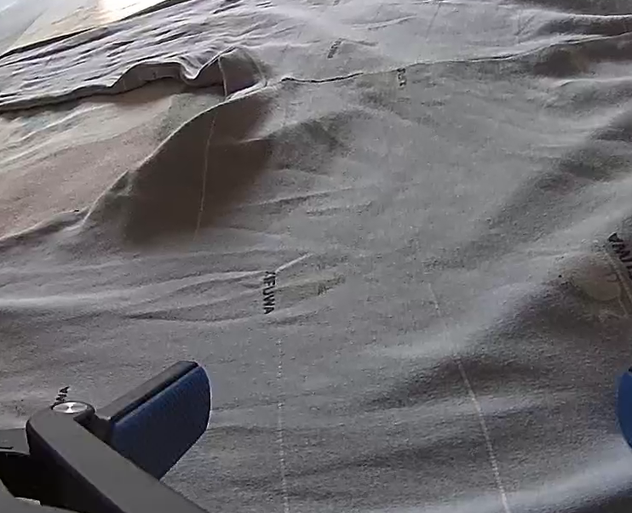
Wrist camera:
Query: the depth at the surface at (498,504)? Roughly is fine.
Result: About 130 mm.
Query: Please report how much more distance separates the camera from the surface at (314,327) than from the surface at (440,373). Roughly is fine.
Result: About 28 mm.
Query: Does the gap between the lens and the surface at (33,471) exceed 40 mm?
Result: Yep.
